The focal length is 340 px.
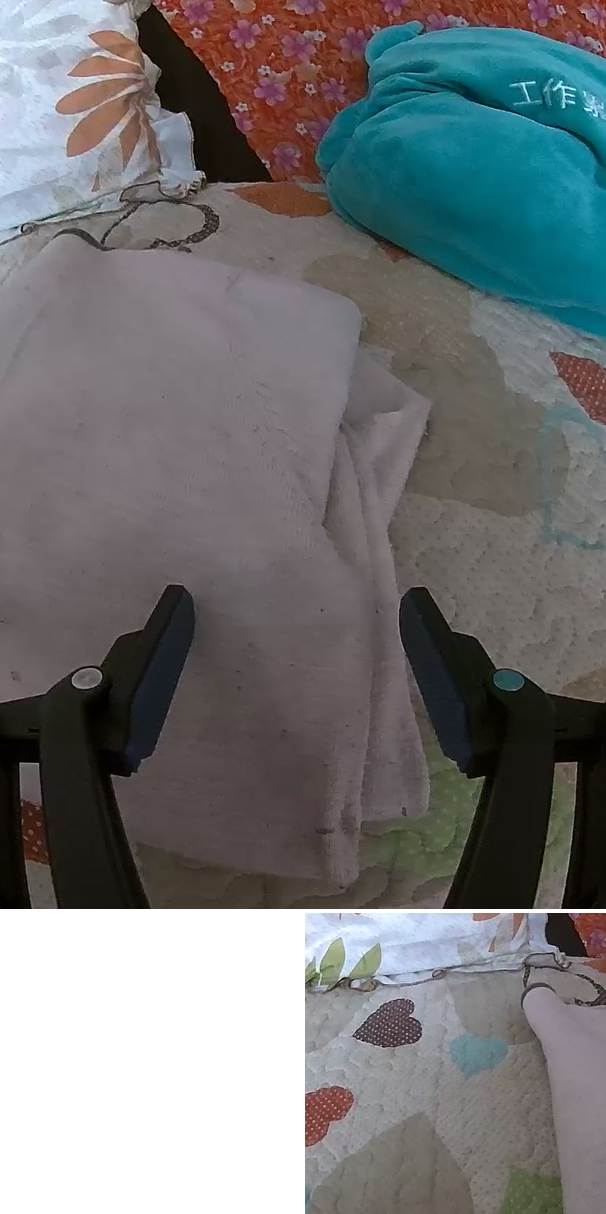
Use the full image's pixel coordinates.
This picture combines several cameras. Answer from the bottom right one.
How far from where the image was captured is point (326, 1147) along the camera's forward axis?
0.763ft

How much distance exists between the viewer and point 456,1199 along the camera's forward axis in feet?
0.619

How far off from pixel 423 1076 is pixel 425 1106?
33mm

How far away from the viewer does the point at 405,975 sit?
0.401 meters

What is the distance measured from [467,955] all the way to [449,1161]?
0.274 meters

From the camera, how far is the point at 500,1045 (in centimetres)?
29.7

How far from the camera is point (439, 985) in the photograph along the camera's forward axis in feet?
1.250

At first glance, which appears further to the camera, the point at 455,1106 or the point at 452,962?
the point at 452,962

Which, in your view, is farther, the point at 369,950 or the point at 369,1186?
the point at 369,950

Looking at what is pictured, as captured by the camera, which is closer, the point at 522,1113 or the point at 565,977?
the point at 522,1113

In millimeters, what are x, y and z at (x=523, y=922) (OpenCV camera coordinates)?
(81, -186, 404)

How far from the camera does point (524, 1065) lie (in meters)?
0.274

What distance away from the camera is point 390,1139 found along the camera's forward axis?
230 mm

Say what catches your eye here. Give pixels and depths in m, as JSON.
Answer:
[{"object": "quilt", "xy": [330, 1161], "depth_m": 0.221}]

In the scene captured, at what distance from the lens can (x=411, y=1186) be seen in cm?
19.9

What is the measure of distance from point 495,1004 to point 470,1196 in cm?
21.4

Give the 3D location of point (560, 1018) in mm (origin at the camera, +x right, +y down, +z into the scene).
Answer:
(78, -37, 248)

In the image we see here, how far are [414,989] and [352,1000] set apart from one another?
7.2 centimetres
